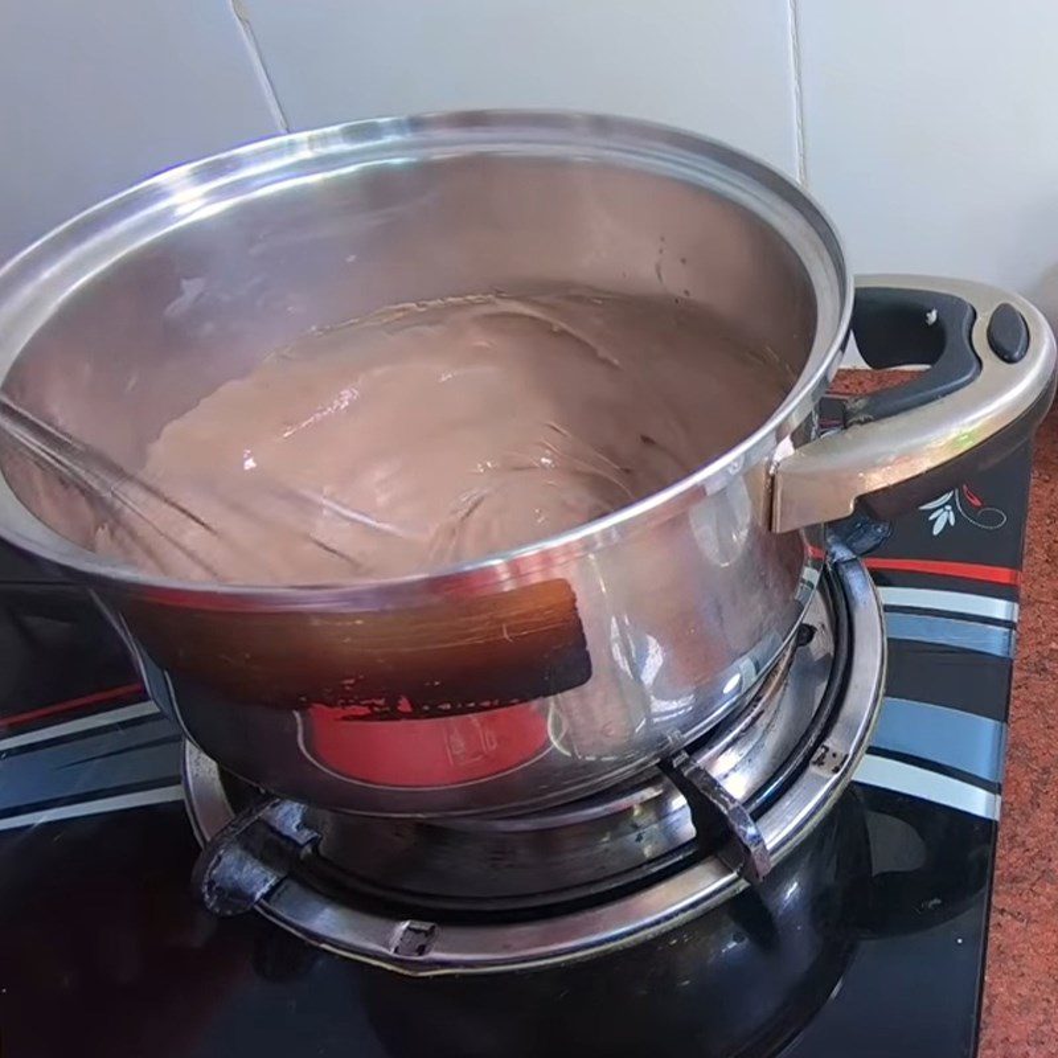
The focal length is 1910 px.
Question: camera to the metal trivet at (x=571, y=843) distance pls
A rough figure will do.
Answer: 61cm

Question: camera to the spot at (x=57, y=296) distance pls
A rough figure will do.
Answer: 64cm

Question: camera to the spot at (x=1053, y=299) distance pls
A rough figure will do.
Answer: 75cm

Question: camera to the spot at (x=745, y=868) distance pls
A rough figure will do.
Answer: 58cm

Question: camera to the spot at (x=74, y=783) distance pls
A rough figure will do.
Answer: 69cm

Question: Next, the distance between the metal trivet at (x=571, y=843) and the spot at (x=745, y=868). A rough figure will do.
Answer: 6cm

